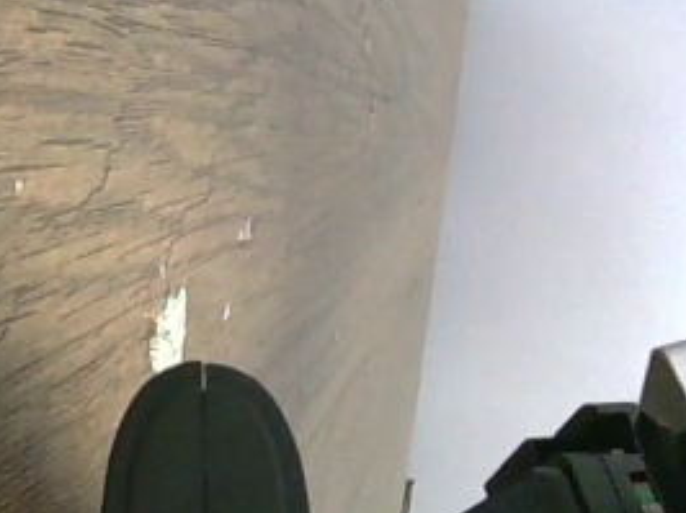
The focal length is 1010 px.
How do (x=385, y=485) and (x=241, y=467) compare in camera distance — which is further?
(x=385, y=485)

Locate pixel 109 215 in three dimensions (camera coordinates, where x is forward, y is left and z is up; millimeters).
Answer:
(121, 28, 5)

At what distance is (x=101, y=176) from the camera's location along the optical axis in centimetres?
11.8

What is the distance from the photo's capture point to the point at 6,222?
3.74 inches

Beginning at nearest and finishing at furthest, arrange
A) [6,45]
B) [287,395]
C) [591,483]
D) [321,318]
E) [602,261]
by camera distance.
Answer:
[6,45] → [591,483] → [287,395] → [321,318] → [602,261]

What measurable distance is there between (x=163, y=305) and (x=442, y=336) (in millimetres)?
678

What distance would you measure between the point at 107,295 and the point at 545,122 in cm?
68.9

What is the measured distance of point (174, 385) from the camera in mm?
76

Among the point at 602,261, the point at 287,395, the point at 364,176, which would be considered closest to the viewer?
the point at 287,395

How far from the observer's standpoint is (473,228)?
79.8 centimetres

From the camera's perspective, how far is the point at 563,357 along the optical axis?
0.81 meters

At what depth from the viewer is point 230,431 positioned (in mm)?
73

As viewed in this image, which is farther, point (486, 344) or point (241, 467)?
point (486, 344)

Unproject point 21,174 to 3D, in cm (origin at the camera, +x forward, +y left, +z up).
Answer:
(9.7, 3.2, 0.8)

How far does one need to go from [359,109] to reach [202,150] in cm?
15.8

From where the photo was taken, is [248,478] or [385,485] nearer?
[248,478]

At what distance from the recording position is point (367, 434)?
44.7 centimetres

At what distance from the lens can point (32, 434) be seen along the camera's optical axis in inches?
4.17

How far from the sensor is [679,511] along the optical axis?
21.2cm

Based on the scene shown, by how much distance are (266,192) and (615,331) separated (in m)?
0.64

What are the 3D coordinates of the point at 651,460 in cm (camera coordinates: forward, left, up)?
(22.3, -6.5, -4.4)

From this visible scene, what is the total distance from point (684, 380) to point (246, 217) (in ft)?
0.27

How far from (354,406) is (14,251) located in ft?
0.99
